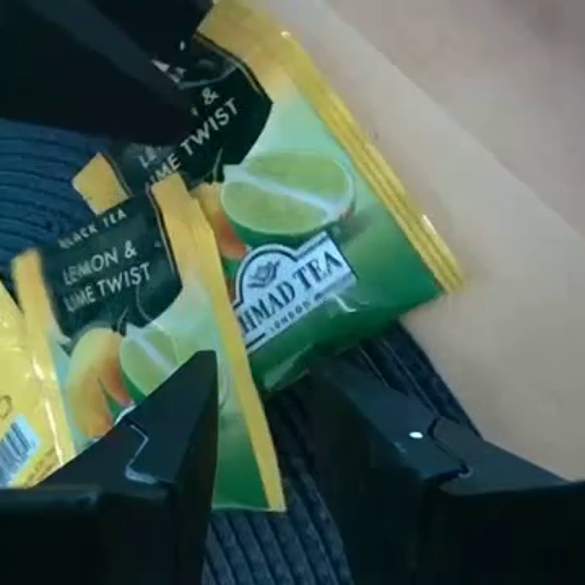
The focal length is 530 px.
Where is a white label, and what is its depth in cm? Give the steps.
Location: (288, 278)
Edge pixels: (236, 312), (336, 245)
Span in pixels = √((336 - 236)² + (312 - 245)²) = 120 px
Real span ≈ 2.4 cm
Distance = focal length · real span / span in pixels = 530 · 2.4 / 120 = 10.6 cm
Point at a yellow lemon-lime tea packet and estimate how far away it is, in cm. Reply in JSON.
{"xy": [122, 285], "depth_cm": 12.7}
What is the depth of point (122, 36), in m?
0.089
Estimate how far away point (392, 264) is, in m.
0.098
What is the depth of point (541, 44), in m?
0.099
